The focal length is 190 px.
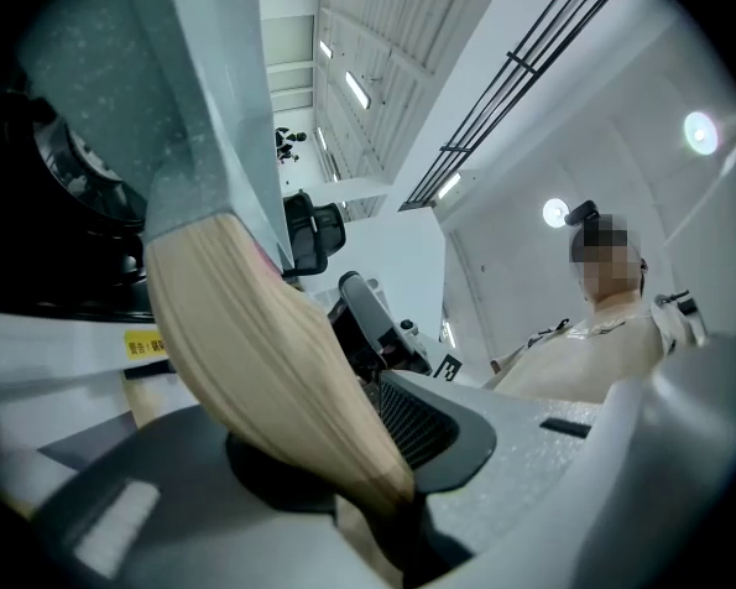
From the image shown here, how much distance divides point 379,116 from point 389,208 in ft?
5.448

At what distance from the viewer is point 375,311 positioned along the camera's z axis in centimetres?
17.8

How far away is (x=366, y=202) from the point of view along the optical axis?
13.659 ft

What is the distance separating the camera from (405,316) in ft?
10.948

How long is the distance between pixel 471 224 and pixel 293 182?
234.41 inches

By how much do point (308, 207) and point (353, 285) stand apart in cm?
95.8

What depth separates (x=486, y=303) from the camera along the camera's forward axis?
556.5 centimetres

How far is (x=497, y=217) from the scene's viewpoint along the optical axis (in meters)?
4.223

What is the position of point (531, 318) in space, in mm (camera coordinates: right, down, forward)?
(4390, 703, 4131)

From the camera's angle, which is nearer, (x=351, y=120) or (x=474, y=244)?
(x=351, y=120)

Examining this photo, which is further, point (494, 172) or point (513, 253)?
point (513, 253)

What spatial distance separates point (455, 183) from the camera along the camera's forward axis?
467.0 centimetres

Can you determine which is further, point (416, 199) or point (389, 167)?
point (416, 199)

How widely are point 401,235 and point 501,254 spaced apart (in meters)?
3.302

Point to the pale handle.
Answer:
[277, 365]

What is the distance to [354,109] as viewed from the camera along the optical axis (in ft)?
9.799

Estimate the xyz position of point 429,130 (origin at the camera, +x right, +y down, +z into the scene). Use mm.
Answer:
(687, -1767, 1556)

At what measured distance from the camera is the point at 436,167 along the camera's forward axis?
101.26 inches
